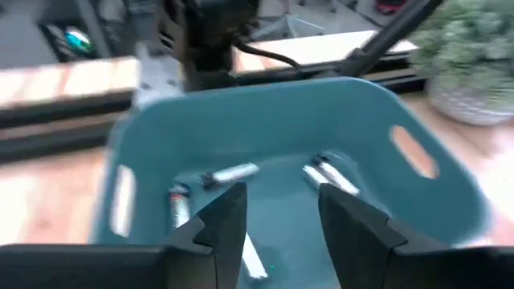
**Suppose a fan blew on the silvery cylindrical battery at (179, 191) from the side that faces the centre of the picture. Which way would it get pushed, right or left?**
Left

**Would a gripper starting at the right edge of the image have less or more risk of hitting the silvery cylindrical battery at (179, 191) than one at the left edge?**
Less

